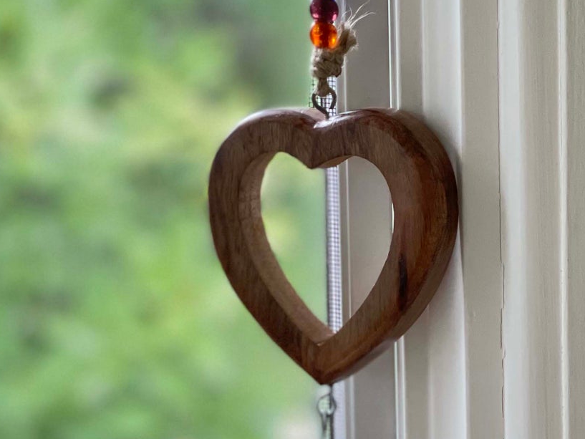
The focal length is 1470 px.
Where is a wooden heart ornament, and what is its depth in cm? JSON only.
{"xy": [408, 241], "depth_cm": 42.5}
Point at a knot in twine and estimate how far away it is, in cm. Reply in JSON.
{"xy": [331, 59], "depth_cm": 45.0}
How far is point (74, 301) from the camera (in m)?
0.565
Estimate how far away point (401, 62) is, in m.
0.449
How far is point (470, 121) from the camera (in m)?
0.426
